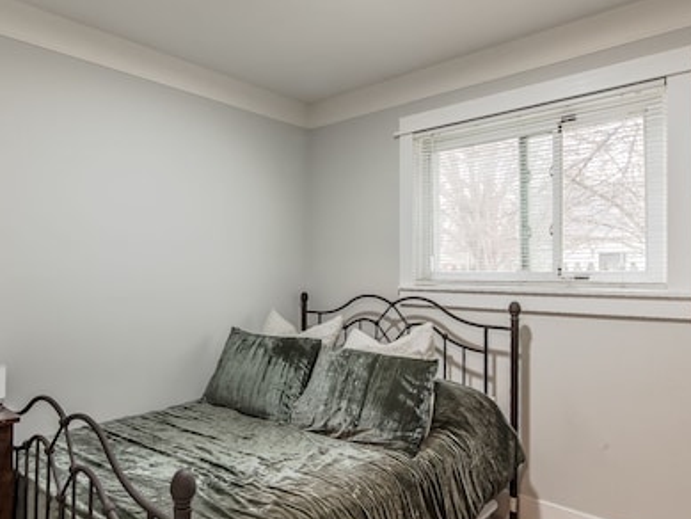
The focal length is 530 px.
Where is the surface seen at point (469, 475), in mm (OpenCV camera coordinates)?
(510, 914, 2353)

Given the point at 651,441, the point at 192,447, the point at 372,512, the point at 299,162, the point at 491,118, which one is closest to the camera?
the point at 372,512

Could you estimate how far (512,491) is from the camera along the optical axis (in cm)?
278

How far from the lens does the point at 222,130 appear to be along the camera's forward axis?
10.4 ft

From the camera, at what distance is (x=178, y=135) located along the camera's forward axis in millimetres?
2911

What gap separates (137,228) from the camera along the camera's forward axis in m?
2.69

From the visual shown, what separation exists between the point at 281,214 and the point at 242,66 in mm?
985

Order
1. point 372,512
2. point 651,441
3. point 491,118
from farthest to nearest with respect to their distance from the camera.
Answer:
point 491,118 > point 651,441 > point 372,512

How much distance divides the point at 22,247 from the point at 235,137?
147 cm

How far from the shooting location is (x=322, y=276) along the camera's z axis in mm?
3667

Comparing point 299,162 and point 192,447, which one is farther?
point 299,162

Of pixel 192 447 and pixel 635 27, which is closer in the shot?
pixel 192 447

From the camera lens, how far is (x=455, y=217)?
10.4 ft

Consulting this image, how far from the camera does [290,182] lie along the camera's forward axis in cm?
364

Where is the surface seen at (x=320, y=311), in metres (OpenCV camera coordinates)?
(-0.18, 0.35, 3.63)

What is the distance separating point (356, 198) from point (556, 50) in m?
1.35

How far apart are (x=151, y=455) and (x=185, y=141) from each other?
5.67 ft

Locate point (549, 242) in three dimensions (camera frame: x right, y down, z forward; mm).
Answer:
(999, -85, 2851)

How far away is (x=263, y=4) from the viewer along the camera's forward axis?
234 cm

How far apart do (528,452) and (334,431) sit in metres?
1.09

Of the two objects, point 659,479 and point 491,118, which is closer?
point 659,479

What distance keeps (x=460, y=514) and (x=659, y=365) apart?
3.55ft

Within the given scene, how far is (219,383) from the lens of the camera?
2838mm
